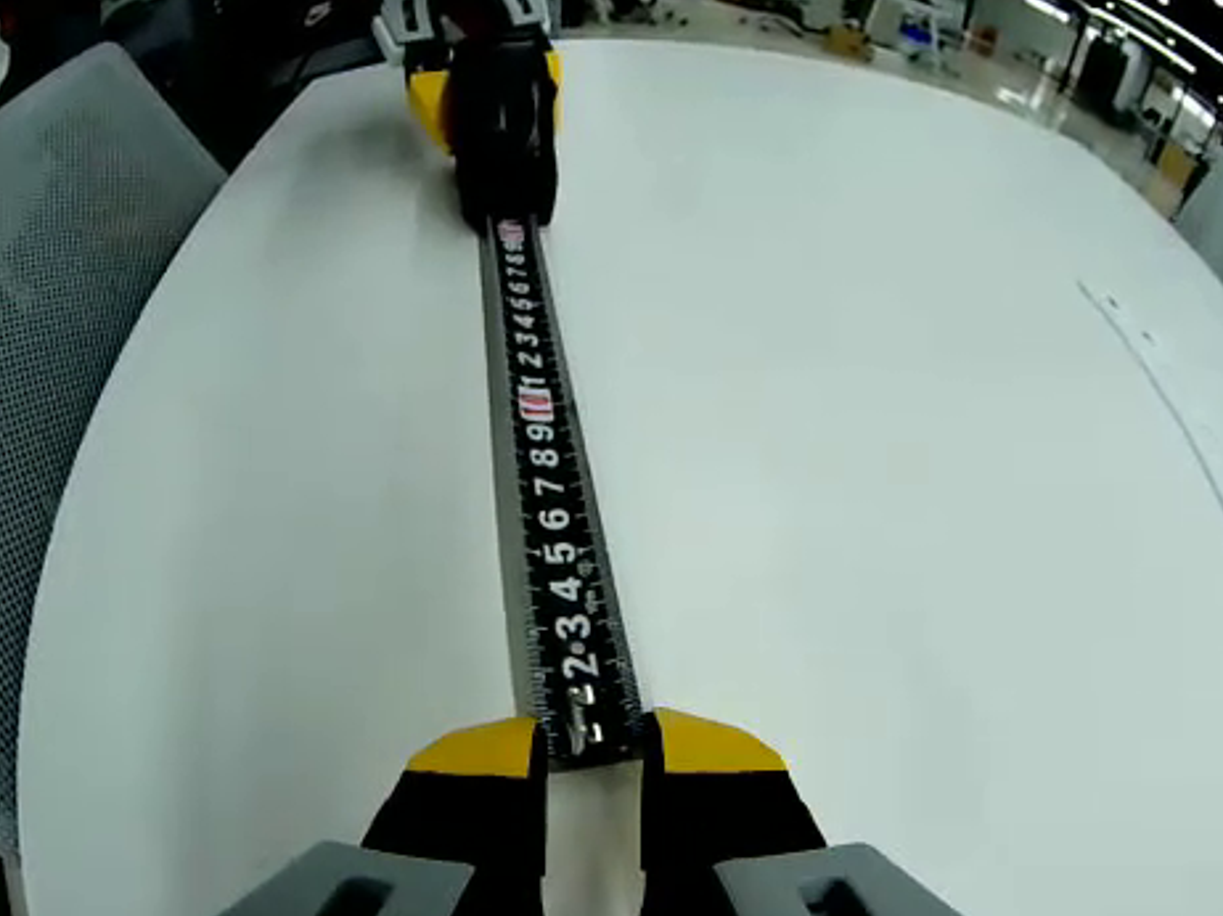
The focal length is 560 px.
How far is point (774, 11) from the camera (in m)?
3.408
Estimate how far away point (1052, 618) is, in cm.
14.0
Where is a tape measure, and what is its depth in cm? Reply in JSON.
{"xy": [586, 705], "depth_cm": 11.3}
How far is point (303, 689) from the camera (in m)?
0.127
